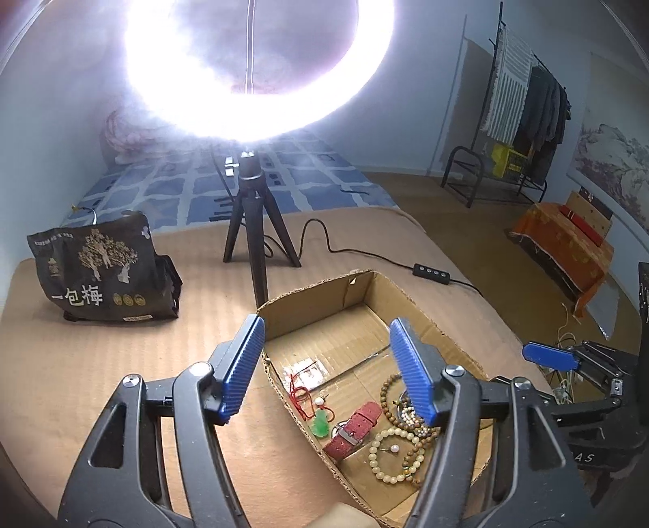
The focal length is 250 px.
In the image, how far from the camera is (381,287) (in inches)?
12.23

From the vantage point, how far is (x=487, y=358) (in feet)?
0.940

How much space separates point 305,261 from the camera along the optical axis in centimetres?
41.0

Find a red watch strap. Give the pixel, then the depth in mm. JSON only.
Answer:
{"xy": [353, 429], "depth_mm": 164}

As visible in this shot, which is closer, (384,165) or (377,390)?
(377,390)

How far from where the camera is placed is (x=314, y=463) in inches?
6.98

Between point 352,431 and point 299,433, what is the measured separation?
0.234 feet

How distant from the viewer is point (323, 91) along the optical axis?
202mm

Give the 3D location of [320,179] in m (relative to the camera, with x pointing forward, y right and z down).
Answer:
(0.718, -0.016, -0.228)

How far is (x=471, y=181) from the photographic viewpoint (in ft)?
6.655

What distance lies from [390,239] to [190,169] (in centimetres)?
65.0

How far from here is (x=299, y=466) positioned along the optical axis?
0.567 feet

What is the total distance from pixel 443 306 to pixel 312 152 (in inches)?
32.13

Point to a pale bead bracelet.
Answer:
(392, 455)

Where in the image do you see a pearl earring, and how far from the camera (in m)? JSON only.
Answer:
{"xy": [321, 401], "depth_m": 0.227}

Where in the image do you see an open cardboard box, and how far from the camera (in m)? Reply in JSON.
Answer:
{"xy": [316, 297], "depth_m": 0.287}

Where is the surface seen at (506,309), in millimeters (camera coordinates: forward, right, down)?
(817, 743, 219)

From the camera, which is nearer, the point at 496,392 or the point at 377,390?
the point at 496,392

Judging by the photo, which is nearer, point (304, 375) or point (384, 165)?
point (304, 375)

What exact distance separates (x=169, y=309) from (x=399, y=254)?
0.390m

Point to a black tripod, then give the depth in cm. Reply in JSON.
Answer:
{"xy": [254, 228], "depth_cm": 27.6}

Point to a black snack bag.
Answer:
[102, 276]

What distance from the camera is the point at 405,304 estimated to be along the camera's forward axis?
11.20 inches
